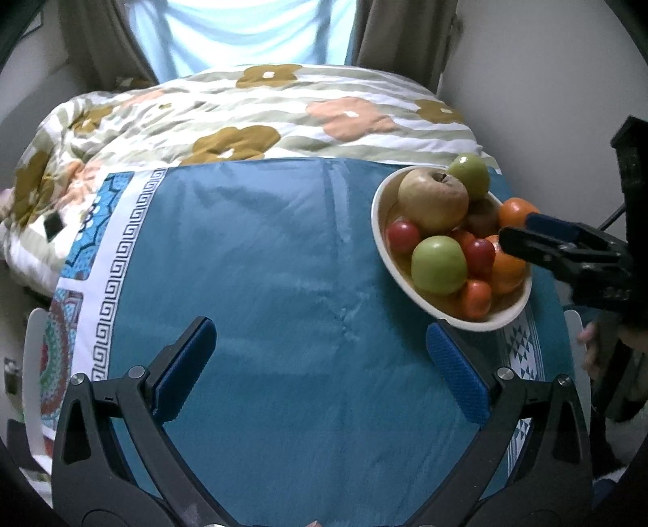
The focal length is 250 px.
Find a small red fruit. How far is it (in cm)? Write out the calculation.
Location: (403, 236)
Edges: (403, 220), (403, 254)
Span in the image = 254 − 220 = 34 px
True span ≈ 3.1 cm
Depth = focal length × true span ÷ span in the image = 250 × 3.1 ÷ 34 = 22.8 cm
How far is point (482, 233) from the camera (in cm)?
22.7
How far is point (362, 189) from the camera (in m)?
0.28
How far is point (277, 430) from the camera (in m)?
0.15
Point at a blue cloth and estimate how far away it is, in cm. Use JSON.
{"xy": [320, 408], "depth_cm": 16.0}
